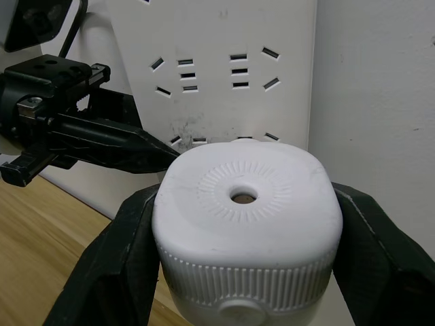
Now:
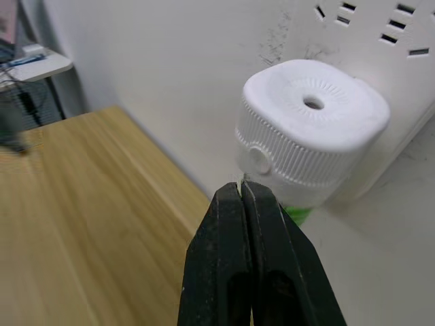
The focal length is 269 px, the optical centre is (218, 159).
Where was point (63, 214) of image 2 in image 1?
out of view
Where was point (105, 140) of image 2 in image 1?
[22, 208]
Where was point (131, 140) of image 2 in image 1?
[52, 200]
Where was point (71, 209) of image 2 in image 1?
out of view
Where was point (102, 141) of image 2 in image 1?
[19, 210]
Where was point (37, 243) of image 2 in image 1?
out of view
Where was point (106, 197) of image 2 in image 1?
[33, 271]
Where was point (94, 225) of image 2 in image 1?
[23, 306]
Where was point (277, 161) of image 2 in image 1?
moved
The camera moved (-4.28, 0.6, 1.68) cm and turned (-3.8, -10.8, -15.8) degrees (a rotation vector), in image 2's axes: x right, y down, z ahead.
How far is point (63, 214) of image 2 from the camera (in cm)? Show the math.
Same point in image 1: out of view, so can't triangulate
Estimated depth ≈ 35.9 cm
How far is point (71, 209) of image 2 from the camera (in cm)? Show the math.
Same point in image 1: out of view, so can't triangulate
Estimated depth ≈ 36.5 cm
